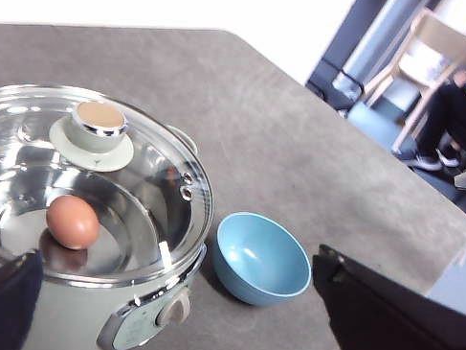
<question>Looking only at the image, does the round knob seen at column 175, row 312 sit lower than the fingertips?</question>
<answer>Yes.</answer>
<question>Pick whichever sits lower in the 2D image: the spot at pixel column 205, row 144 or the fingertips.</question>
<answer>The fingertips.</answer>
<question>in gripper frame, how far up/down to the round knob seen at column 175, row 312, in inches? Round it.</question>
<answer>6 inches down.</answer>
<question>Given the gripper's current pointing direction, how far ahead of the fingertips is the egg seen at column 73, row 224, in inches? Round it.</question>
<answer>Around 10 inches.</answer>
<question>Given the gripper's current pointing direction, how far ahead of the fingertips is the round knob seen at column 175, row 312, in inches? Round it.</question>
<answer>Around 7 inches.</answer>
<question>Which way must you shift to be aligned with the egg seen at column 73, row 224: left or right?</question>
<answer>Left.</answer>
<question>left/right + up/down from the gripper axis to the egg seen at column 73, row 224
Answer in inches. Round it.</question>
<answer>4 inches left, then 5 inches down.</answer>
